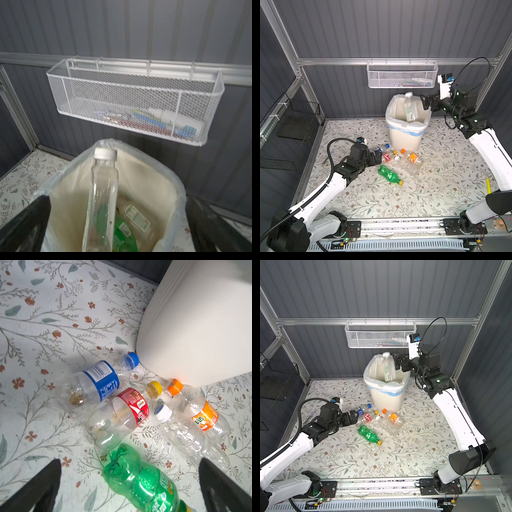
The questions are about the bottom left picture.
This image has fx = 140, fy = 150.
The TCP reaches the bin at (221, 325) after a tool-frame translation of 4.6 inches right, 2.8 inches up and 4.9 inches forward.
